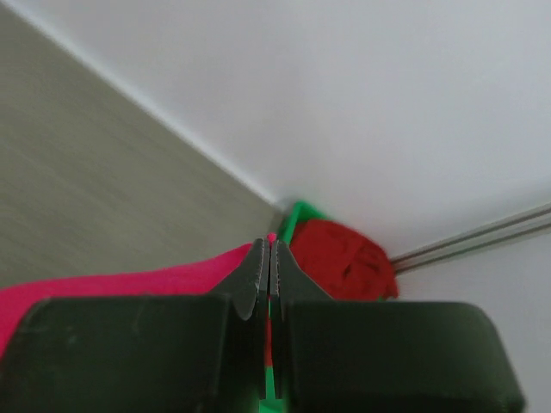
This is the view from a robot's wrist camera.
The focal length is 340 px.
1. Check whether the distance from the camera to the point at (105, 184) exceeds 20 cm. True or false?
True
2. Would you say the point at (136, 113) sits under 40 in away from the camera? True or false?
True
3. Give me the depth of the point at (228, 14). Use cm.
46.5 cm
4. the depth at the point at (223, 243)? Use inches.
24.1 in
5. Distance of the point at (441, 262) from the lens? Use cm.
63.7 cm
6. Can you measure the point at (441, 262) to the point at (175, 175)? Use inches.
20.6 in
